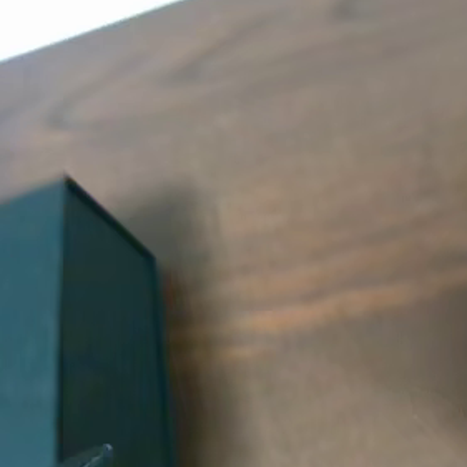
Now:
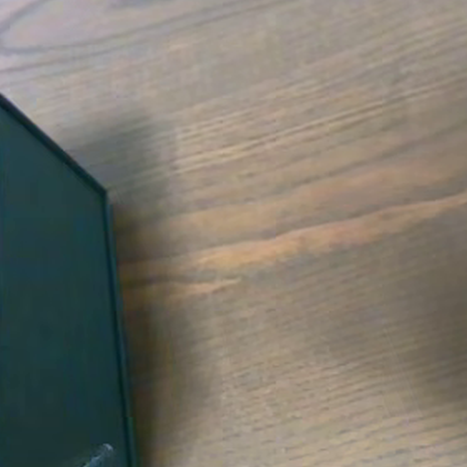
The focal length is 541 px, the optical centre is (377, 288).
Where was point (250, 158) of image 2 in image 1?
[290, 226]
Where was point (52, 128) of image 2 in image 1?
[107, 200]
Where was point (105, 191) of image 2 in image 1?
[154, 257]
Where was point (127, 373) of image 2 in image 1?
[173, 434]
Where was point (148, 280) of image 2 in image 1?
[194, 344]
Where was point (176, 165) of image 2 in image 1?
[221, 232]
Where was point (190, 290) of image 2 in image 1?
[233, 353]
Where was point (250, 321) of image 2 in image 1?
[291, 384]
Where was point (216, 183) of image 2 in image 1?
[259, 250]
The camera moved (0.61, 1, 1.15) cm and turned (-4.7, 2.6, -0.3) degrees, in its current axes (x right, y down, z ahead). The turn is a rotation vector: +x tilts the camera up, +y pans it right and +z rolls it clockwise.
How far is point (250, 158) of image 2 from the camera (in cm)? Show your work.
In image 1: (290, 226)
Lens distortion: small
Corrected for the turn = (290, 226) rotated by (4.7, -2.6, 0.3) degrees = (264, 179)
Parallax in y = 179 - 158 = 21 px
Pixels from centre = 179 - 288 = -109 px
Depth = (focal length * move down - pixels from centre * move ahead) / parallax = (541 * 1 - (-109) * 1.15) / 21 = (541 - (-125.35)) / 21 = 666.35 / 21 = 31.7 cm
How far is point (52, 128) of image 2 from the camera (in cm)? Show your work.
In image 1: (107, 200)
Lens distortion: small
Corrected for the turn = (107, 200) rotated by (4.7, -2.6, 0.3) degrees = (71, 149)
Parallax in y = 149 - 128 = 21 px
Pixels from centre = 149 - 288 = -139 px
Depth = (focal length * move down - pixels from centre * move ahead) / parallax = (541 * 1 - (-139) * 1.15) / 21 = (541 - (-159.85)) / 21 = 700.85 / 21 = 33.4 cm
